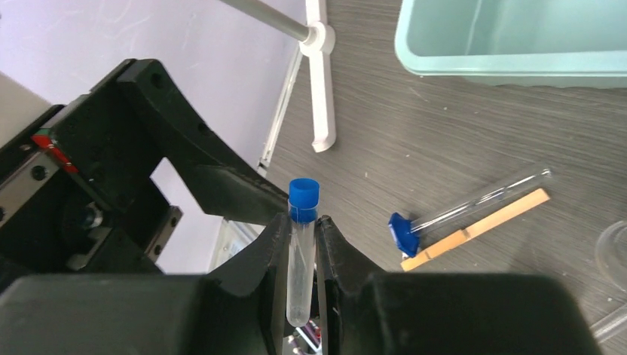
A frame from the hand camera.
| far object the spot at pixel 90,32 vs the spot at pixel 261,298 | spot at pixel 90,32 |
| nearest pick (the spot at pixel 88,149, the spot at pixel 87,31) | spot at pixel 88,149 |
| the spot at pixel 575,174 camera distance (millimetres) | 304 |
| the spot at pixel 166,182 camera depth (millimetres) | 614 |
| the spot at pixel 291,59 distance from viewpoint (millimetres) | 624 |
